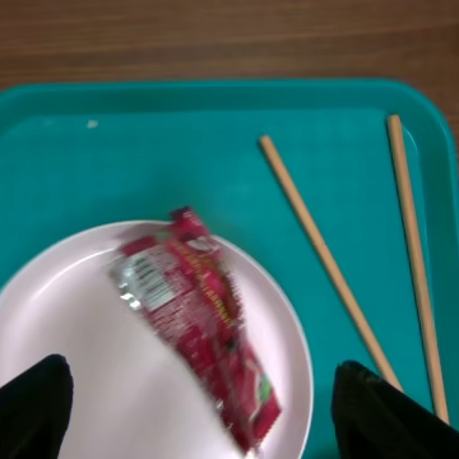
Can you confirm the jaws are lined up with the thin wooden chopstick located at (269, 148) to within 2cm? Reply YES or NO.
NO
